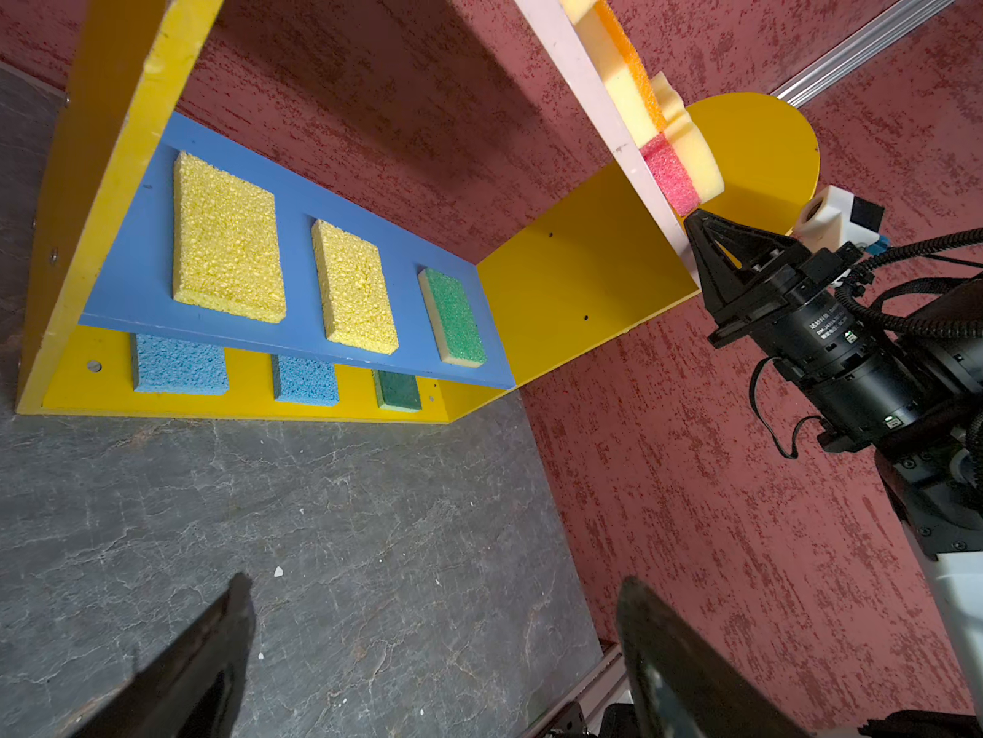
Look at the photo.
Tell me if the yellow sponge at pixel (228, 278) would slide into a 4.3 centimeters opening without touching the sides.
no

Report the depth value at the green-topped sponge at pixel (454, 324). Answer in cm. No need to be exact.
It's about 50 centimeters away.

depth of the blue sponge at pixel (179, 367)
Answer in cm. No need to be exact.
Somewhere near 38 centimeters.

